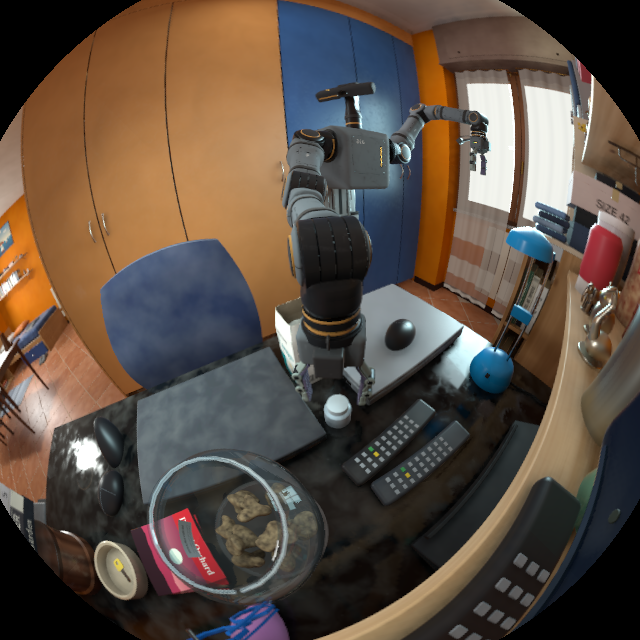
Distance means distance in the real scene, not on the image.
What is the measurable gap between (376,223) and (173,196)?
1.48 meters

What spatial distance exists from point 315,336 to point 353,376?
0.648 feet

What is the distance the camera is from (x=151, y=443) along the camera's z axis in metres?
0.28

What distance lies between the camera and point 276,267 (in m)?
1.42

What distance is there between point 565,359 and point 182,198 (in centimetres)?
142.4

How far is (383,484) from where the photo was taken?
0.804ft

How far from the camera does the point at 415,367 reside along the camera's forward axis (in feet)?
1.32

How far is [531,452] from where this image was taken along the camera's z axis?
0.269 feet

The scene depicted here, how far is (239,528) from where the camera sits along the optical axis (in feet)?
0.57

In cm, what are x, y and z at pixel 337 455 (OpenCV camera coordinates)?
(2.8, 21.6, 30.6)

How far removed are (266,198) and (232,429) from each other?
1.23 metres

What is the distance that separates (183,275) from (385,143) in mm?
811

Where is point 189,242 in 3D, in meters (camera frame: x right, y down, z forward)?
(-0.326, -0.194, 0.462)

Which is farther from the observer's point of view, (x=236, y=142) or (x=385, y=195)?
(x=385, y=195)

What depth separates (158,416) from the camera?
0.33 m

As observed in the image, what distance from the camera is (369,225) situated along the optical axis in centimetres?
162.9

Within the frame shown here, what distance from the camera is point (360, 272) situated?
18.2cm

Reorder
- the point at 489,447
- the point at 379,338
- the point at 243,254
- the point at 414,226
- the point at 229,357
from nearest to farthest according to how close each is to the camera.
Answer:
1. the point at 489,447
2. the point at 379,338
3. the point at 229,357
4. the point at 243,254
5. the point at 414,226

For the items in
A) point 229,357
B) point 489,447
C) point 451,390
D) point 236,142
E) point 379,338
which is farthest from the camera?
point 236,142

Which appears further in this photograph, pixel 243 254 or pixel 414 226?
pixel 414 226

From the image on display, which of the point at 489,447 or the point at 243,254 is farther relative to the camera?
the point at 243,254

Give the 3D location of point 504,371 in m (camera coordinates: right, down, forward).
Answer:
(0.377, 0.105, 0.333)

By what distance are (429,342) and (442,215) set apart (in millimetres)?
1829
